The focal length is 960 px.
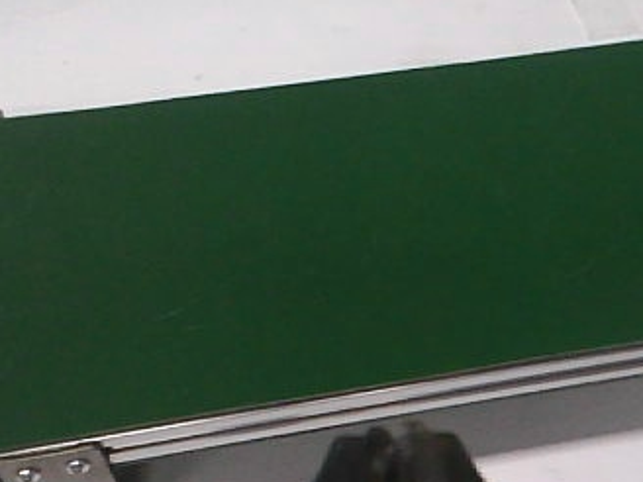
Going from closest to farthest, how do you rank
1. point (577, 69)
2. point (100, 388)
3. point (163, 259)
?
point (100, 388) < point (163, 259) < point (577, 69)

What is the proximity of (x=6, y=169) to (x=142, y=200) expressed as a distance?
2.21 inches

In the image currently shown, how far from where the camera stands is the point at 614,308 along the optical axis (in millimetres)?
338

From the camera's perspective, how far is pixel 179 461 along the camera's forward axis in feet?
1.27

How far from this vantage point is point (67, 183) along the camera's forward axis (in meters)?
0.38

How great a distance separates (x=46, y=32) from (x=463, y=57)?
0.737 feet

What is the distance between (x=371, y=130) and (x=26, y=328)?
15.3 cm

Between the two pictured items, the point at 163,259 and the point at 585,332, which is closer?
the point at 585,332

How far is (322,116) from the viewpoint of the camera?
40.0 centimetres

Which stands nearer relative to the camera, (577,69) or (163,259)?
(163,259)

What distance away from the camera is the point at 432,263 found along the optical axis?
354 mm

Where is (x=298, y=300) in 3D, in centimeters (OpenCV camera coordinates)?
(-0.8, 2.2, 34.7)

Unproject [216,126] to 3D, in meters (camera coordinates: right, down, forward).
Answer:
(-0.043, -0.047, 0.399)

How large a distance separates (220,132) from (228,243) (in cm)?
5.7

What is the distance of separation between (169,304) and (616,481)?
0.19 m

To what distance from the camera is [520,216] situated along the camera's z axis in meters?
0.36

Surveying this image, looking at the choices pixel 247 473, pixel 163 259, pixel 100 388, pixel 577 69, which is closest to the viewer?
pixel 100 388

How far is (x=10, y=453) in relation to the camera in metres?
0.32

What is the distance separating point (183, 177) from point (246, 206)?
29 mm

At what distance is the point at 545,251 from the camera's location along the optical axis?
0.35 meters

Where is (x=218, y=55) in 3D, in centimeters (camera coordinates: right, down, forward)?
(-5.4, -9.8, 52.3)

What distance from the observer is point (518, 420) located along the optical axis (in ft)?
1.28

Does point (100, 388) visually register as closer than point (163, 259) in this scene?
Yes
